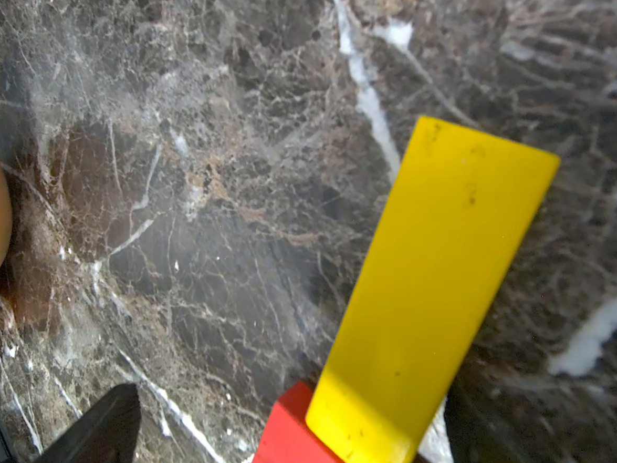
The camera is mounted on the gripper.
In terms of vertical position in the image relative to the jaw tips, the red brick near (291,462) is further down.
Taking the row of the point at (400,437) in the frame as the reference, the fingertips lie above it.
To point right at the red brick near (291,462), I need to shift 0 cm right and 3 cm down.
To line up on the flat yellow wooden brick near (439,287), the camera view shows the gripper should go up.
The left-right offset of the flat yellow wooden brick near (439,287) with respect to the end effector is 4 cm right.
